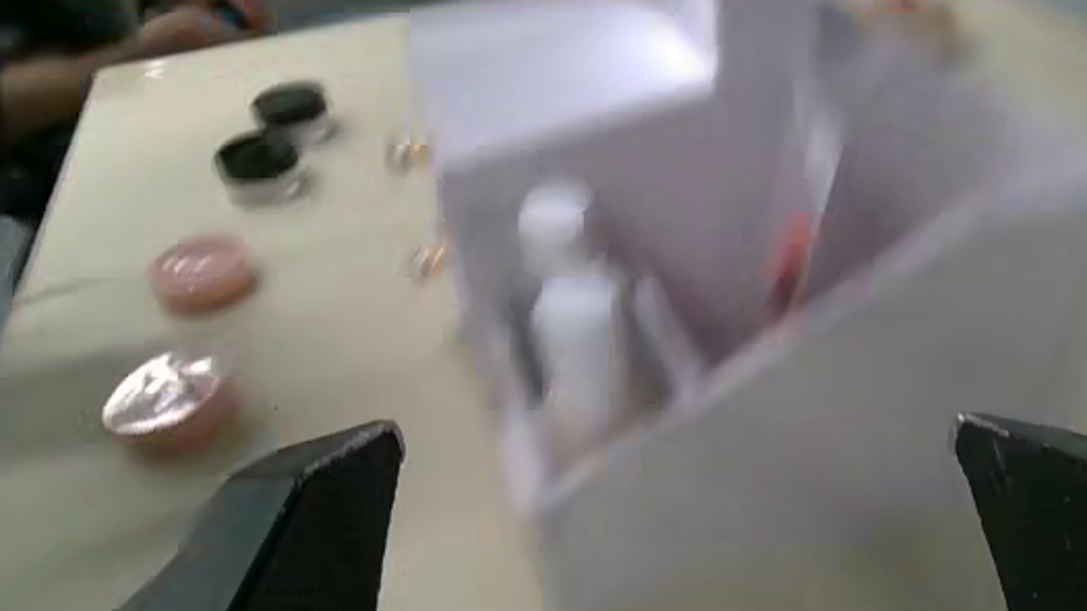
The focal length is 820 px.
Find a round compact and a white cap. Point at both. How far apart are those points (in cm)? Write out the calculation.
Round compact: pixel (201, 274), depth ≈ 44.7 cm
White cap: pixel (555, 212), depth ≈ 25.9 cm
Difference across the image ≈ 20.9 cm
Depth difference = 44.7 − 25.9 = 18.8 cm
Straight-line distance = √(difference across the image² + depth difference²) = √(20.9² + 18.8²) = 28.1 cm
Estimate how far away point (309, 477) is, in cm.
7.4
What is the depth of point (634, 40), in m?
0.346
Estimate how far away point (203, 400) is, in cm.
35.8
